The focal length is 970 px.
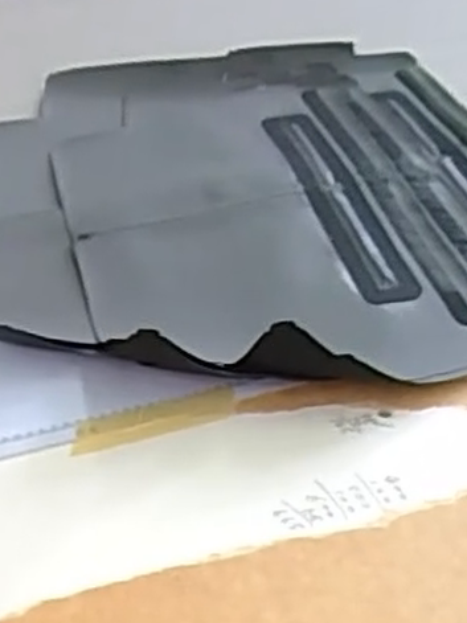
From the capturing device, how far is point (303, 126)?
56.7 cm

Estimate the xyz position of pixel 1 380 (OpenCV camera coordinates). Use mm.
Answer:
(-98, 30, 418)

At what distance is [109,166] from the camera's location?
1.772 feet

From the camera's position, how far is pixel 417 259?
1.526 feet

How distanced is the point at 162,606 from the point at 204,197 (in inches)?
9.39

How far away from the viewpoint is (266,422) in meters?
0.396

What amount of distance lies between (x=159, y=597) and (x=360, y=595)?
0.069 metres

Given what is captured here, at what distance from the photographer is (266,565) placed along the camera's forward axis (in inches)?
13.33

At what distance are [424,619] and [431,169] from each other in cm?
27.8

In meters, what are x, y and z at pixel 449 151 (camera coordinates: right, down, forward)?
(0.120, -0.088, 0.542)

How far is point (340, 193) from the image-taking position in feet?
1.650

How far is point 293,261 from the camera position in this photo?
469 mm

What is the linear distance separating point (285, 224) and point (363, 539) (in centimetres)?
19.0

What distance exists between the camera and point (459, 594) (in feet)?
1.068

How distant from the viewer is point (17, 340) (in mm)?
424

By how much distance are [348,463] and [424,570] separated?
0.184 feet

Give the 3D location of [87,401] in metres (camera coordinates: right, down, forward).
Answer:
(-0.060, 0.038, 0.404)
